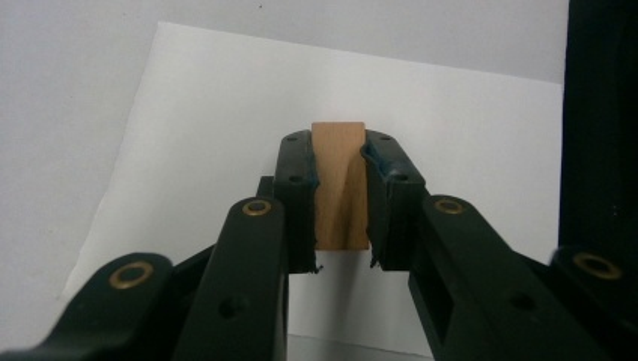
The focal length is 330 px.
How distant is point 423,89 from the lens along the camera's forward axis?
0.118 meters

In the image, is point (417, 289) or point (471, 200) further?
point (471, 200)

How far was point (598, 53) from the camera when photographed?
0.118m

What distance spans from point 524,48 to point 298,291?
4.73 inches

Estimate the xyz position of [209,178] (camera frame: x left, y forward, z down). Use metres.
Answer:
(0.037, 0.112, -0.001)

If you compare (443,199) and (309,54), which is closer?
(443,199)

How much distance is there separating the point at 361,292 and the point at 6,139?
13.5 centimetres

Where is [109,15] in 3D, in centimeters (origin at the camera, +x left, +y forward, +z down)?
(7.9, 12.2, -6.2)

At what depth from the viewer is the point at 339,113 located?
11.6 centimetres

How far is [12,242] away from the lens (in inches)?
4.31

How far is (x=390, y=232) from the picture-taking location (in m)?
0.083

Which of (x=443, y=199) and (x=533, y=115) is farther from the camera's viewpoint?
(x=533, y=115)

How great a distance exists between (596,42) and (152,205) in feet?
0.553

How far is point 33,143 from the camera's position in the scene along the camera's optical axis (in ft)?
0.375

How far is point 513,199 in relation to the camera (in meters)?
0.112

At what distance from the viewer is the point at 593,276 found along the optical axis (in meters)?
0.060

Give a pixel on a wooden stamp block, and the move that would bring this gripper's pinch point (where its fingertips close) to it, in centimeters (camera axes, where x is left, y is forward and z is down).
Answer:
(340, 184), offset (-0.2, -0.9, 0.6)

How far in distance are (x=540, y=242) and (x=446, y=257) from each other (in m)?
0.068
